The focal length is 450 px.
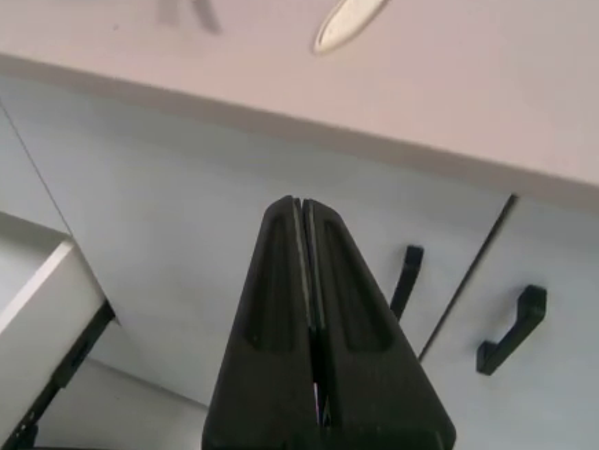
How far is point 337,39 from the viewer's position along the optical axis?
34.5 cm

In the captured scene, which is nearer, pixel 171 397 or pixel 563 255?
pixel 563 255

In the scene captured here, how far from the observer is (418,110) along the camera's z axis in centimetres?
28.7

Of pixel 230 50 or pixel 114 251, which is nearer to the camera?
pixel 230 50

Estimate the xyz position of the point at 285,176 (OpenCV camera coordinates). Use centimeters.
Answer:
(-1.1, -3.5, 32.7)

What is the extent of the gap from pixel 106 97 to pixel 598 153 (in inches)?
12.17

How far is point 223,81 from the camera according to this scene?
30.4cm

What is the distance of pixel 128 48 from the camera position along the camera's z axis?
12.89 inches

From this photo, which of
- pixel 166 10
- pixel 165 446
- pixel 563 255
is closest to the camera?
pixel 563 255

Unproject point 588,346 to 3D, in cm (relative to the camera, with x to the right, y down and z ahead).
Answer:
(21.4, 9.0, 34.9)

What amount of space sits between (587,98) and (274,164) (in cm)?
20.2

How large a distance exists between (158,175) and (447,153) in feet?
0.756

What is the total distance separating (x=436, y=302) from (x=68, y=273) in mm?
443

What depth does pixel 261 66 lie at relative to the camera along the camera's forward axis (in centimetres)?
32.1

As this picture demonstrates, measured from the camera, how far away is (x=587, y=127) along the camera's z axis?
275 mm

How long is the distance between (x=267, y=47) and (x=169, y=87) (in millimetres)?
88

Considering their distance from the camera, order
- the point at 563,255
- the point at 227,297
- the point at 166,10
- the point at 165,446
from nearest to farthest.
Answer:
the point at 563,255, the point at 166,10, the point at 227,297, the point at 165,446

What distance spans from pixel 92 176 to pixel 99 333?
327mm

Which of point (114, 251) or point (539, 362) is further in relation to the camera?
point (114, 251)

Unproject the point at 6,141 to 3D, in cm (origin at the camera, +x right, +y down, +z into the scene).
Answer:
(-27.9, -8.0, 40.6)

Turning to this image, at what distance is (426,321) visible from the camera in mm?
396

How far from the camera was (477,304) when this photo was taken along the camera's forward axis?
1.171 feet

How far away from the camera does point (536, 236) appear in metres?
0.288
